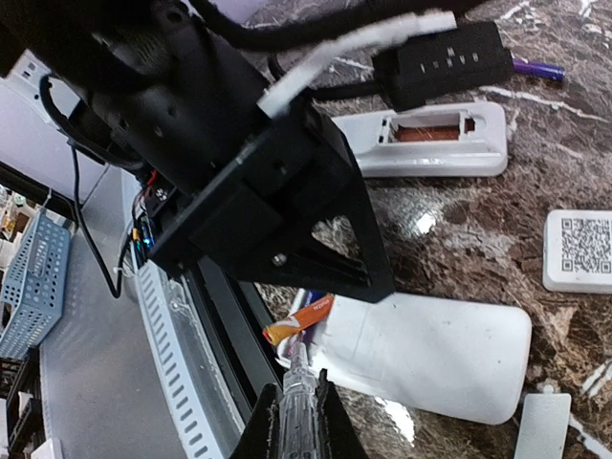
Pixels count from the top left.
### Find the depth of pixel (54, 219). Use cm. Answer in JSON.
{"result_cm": 55.9}

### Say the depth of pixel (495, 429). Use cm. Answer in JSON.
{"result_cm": 11.5}

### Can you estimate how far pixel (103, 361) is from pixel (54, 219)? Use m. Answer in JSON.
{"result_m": 0.415}

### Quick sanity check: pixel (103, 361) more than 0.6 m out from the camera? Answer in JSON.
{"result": false}

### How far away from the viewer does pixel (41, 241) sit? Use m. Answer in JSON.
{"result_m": 0.466}

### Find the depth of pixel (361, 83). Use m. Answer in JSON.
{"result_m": 0.111}

